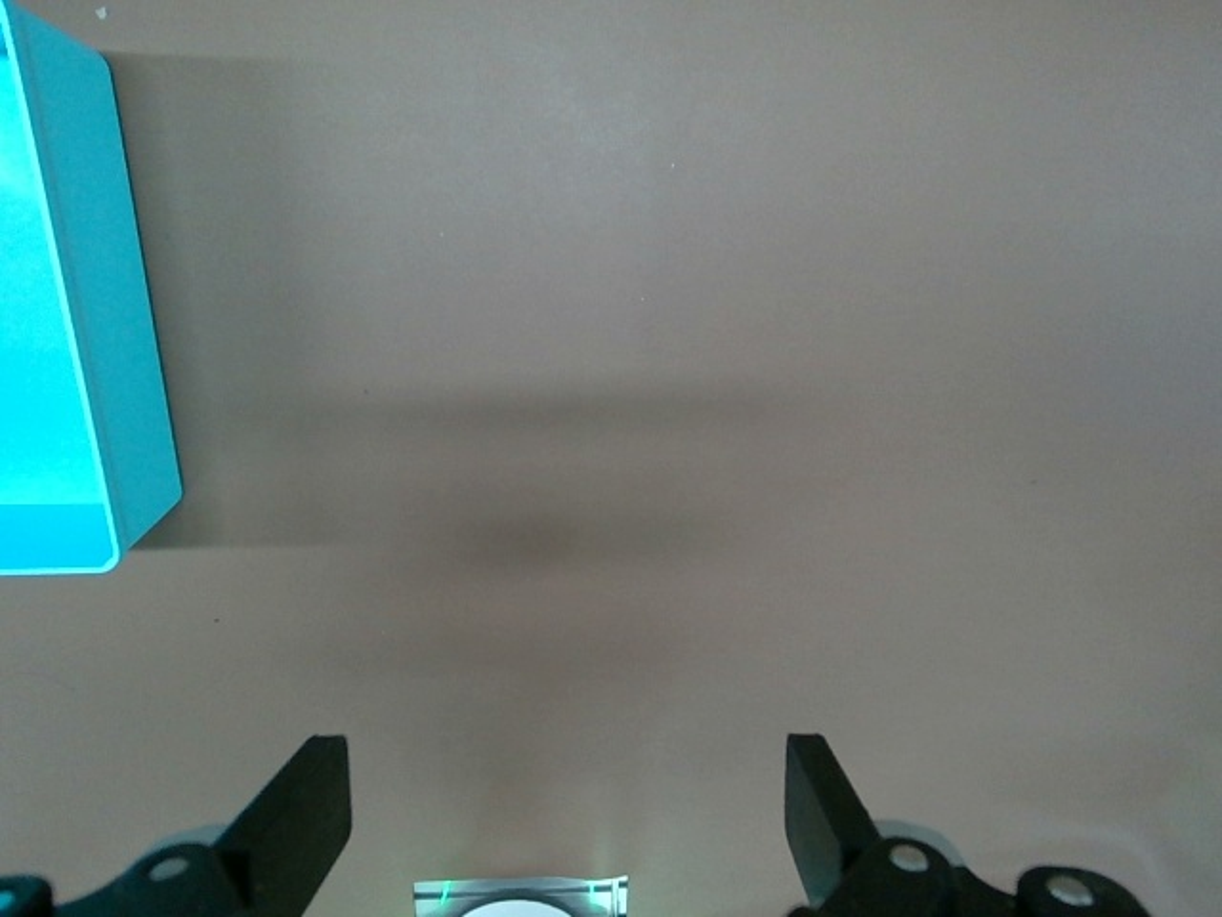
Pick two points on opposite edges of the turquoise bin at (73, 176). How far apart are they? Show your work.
Physical size ≈ 31.5 cm
Opposite edges: (90, 50), (90, 572)
Apparent size = 572 − 50 = 522 px
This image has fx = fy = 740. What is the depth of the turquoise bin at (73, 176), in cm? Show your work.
Depth = focal length × physical size ÷ apparent size = 740 × 31.5 ÷ 522 = 44.7 cm
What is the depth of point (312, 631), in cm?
59.4
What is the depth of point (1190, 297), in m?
0.56
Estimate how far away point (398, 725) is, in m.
0.62
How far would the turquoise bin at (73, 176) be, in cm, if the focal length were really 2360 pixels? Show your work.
Depth = focal length × physical size ÷ apparent size = 2360 × 31.5 ÷ 522 = 142.4 cm
